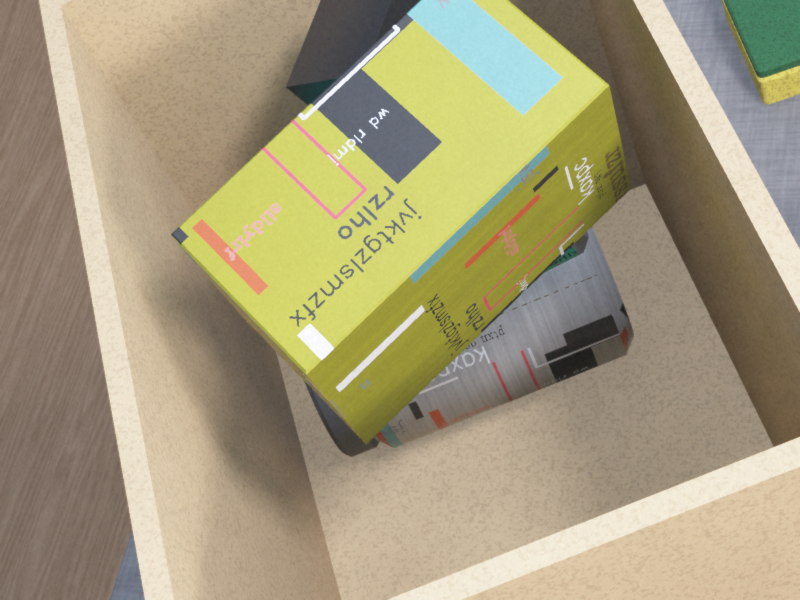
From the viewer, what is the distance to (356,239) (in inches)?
20.40

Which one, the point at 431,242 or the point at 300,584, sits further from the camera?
the point at 300,584

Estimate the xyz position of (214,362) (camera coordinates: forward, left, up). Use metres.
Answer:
(0.650, 0.069, -0.023)

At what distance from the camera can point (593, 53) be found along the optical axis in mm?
720

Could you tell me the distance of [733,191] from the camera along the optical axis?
19.57 inches

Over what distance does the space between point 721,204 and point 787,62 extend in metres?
0.26

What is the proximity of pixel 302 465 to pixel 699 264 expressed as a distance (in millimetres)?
190

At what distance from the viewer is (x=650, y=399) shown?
0.72 m

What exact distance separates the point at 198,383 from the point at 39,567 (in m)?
1.03

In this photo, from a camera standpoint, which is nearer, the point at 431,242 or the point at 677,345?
the point at 431,242

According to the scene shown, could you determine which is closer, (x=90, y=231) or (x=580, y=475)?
(x=90, y=231)

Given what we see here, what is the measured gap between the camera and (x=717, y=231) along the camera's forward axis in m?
0.58

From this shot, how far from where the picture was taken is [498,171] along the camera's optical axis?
0.52 metres

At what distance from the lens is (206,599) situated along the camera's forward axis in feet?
1.65

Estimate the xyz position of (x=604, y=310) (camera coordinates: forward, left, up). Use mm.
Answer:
(684, -80, -4)

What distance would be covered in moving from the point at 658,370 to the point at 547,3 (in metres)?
0.16

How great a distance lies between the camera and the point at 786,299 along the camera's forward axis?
0.48 metres
